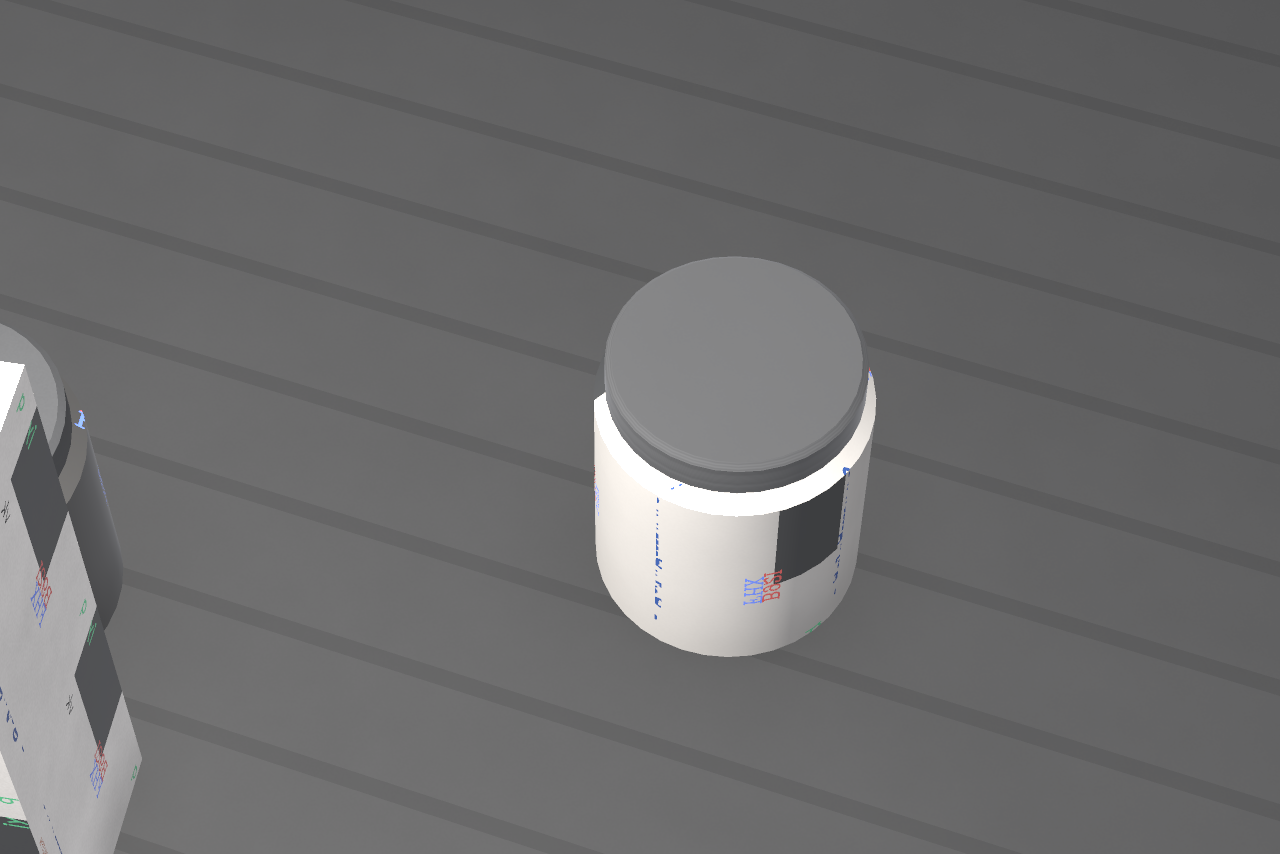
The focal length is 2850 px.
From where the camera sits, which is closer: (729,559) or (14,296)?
(729,559)

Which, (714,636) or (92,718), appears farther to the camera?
(714,636)

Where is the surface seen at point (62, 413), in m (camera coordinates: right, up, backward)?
(-0.167, 0.004, -0.824)

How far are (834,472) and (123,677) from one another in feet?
0.770

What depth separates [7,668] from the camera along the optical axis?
0.721 m

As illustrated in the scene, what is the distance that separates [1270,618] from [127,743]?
357 mm

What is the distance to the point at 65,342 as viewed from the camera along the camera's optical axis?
95.9 centimetres

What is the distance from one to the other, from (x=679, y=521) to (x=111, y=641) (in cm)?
19.4

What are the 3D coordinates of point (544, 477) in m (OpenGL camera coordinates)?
(-0.031, -0.016, -0.929)

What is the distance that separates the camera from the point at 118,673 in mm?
888

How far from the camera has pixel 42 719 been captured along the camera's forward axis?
29.84 inches

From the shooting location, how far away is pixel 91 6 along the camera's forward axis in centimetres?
104.4

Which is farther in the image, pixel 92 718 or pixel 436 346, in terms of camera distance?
pixel 436 346

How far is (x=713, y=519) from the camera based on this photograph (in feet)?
2.691

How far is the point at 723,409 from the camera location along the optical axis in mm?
814

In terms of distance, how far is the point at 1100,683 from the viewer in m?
0.887

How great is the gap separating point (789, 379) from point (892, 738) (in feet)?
0.419
